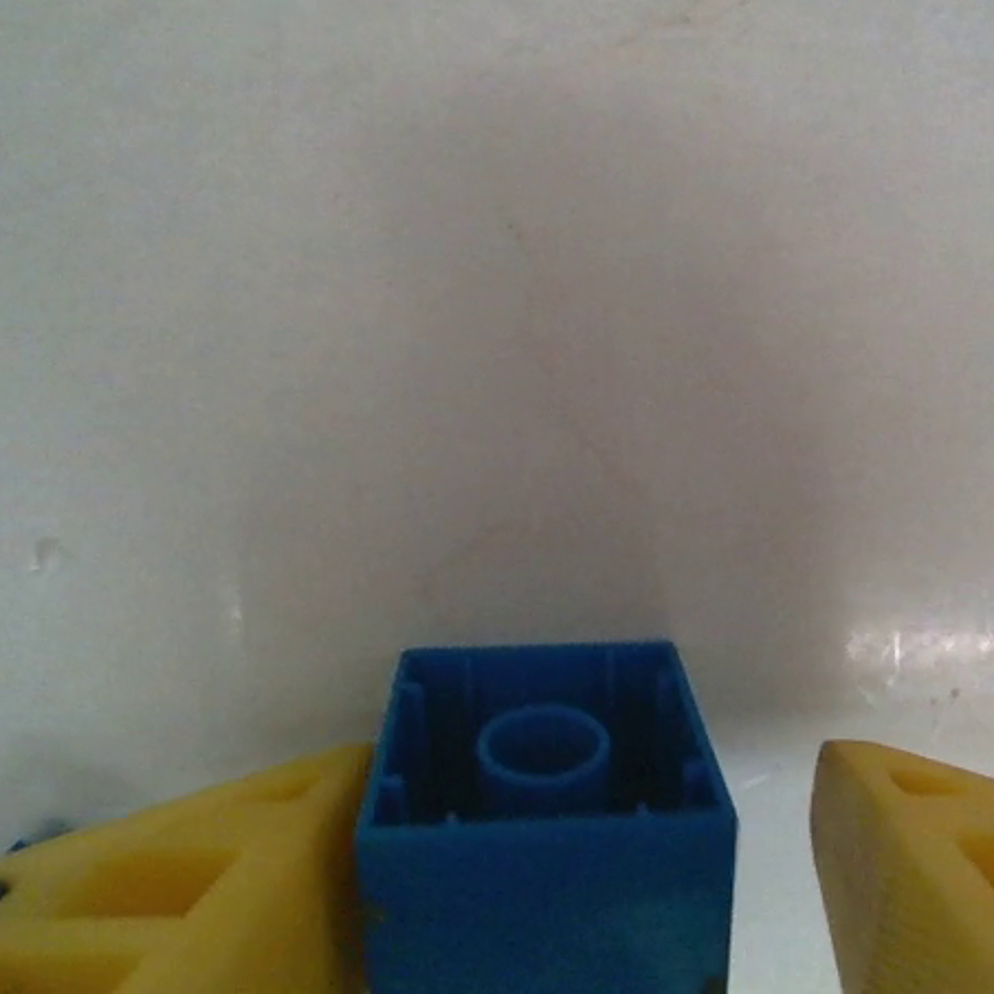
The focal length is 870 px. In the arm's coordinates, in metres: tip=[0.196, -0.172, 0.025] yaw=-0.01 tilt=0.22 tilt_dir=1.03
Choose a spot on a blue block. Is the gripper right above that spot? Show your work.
Blue block: at (546, 863)
Going straight down, the gripper lands at: (600, 786)
Error right in the image: about -0.006 m
Error up in the image: about 0.009 m (measured in the arm's xy plane; from this camera angle, the point appears below the landing spot)
Image right, in the arm's axes = (cos(yaw), sin(yaw)) = (cos(-0.01), sin(-0.01)) = (1.000, -0.010)
Image up, in the arm's axes = (-sin(yaw), cos(yaw)) = (0.010, 1.000)
Move = error right * image right + error up * image up = -0.006 * (1.000, -0.010) + 0.009 * (0.010, 1.000) = (-0.006, 0.009) m
New position = tip + move = (0.196, -0.172) + (-0.006, 0.009) = (0.190, -0.163) m
Length of the move = sqrt((-0.006)^2 + 0.009^2) = 0.011 m
Lined up (within 0.02 m)? 0.011 < 0.02, so yes
